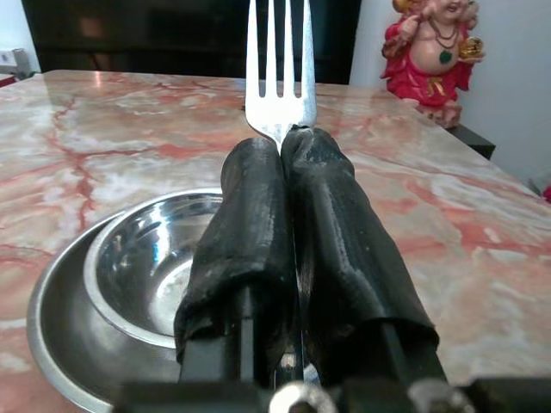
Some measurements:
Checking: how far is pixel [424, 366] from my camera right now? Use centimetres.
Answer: 6.5cm.
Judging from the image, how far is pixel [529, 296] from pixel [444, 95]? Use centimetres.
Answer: 103.4cm.
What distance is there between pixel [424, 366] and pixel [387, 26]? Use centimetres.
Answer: 134.4cm.
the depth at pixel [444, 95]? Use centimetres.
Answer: 113.5cm.
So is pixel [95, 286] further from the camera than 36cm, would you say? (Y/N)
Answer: N.
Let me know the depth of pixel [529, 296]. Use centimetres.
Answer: 26.9cm.
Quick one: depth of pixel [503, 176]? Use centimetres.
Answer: 47.0cm.
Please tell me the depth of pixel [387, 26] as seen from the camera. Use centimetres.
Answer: 118.7cm.
